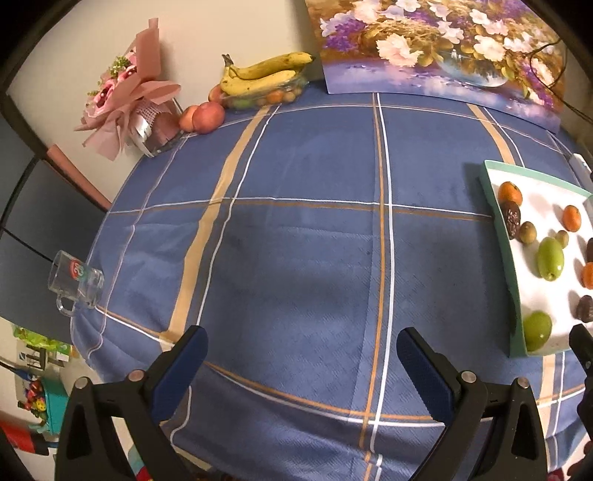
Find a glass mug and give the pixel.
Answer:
[74, 281]

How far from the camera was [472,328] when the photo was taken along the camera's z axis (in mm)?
158

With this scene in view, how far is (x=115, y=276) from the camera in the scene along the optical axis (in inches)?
12.25

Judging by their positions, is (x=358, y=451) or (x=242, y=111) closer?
(x=358, y=451)

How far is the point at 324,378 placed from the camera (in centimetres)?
17.7

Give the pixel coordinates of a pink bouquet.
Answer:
[129, 96]

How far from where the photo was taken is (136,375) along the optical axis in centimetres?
6.0

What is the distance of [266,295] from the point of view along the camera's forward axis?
225 mm

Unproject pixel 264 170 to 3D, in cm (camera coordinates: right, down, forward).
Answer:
(-5.0, -12.8, 30.3)

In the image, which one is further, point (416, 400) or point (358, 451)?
point (416, 400)

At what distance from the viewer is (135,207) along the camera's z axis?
1.249ft

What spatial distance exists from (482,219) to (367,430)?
0.247 meters

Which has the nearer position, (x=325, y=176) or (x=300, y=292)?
(x=300, y=292)

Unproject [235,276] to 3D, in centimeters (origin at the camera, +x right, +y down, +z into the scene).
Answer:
(-7.0, 1.8, 24.3)

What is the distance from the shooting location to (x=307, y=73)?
0.363m

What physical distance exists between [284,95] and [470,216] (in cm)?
40.2

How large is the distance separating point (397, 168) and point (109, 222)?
597mm

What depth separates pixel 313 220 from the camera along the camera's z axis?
0.814 feet

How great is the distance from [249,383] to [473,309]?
224 millimetres
